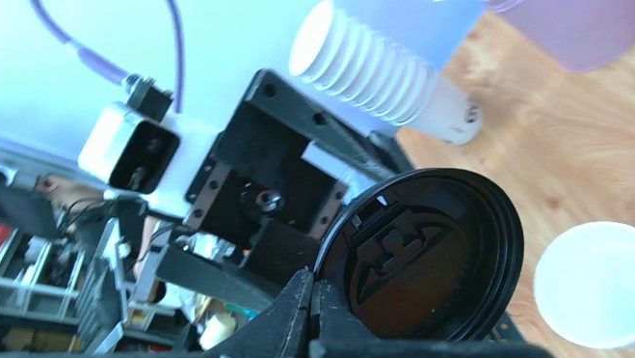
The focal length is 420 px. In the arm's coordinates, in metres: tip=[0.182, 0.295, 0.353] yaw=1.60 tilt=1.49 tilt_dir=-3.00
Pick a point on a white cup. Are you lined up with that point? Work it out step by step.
White cup: at (620, 299)
Spot straight below the gripper: (385, 299)
Offset right in the picture ≈ -0.003 m
Offset up in the picture ≈ 0.058 m
Picture right, in the arm's axes = (cos(yaw), sin(yaw)) = (cos(1.60), sin(1.60)) = (-0.029, 1.000)
Picture up, in the arm's axes = (-sin(yaw), cos(yaw)) = (-1.000, -0.029)
Move = offset right × picture right + offset up × picture up = -0.003 × (-0.029, 1.000) + 0.058 × (-1.000, -0.029) = (-0.058, -0.005) m
New position = tip + move = (0.182, 0.295) + (-0.058, -0.005) = (0.124, 0.290) m
Distance to move = √((-0.058)² + (-0.005)²) = 0.058 m
Lined up (within 0.02 m)? 0.058 ≥ 0.02, so no
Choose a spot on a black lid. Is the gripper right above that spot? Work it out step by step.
Black lid: at (421, 253)
Spot straight below the gripper: (385, 299)
Offset right in the picture ≈ 0.017 m
Offset up in the picture ≈ 0.015 m
Picture right, in the arm's axes = (cos(yaw), sin(yaw)) = (cos(1.60), sin(1.60)) = (-0.029, 1.000)
Picture up, in the arm's axes = (-sin(yaw), cos(yaw)) = (-1.000, -0.029)
Move = offset right × picture right + offset up × picture up = 0.017 × (-0.029, 1.000) + 0.015 × (-1.000, -0.029) = (-0.015, 0.017) m
New position = tip + move = (0.182, 0.295) + (-0.015, 0.017) = (0.167, 0.312) m
Distance to move = √((-0.015)² + 0.017²) = 0.023 m
Lined up (within 0.02 m)? 0.023 ≥ 0.02, so no
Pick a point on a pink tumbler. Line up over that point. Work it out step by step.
Pink tumbler: at (586, 31)
Spot straight below the gripper: (385, 299)
Offset right in the picture ≈ 0.059 m
Offset up in the picture ≈ 0.323 m
Picture right, in the arm's axes = (cos(yaw), sin(yaw)) = (cos(1.60), sin(1.60)) = (-0.029, 1.000)
Picture up, in the arm's axes = (-sin(yaw), cos(yaw)) = (-1.000, -0.029)
Move = offset right × picture right + offset up × picture up = 0.059 × (-0.029, 1.000) + 0.323 × (-1.000, -0.029) = (-0.325, 0.050) m
New position = tip + move = (0.182, 0.295) + (-0.325, 0.050) = (-0.143, 0.345) m
Distance to move = √((-0.325)² + 0.050²) = 0.329 m
Already lined up (within 0.02 m)? 0.329 ≥ 0.02, so no
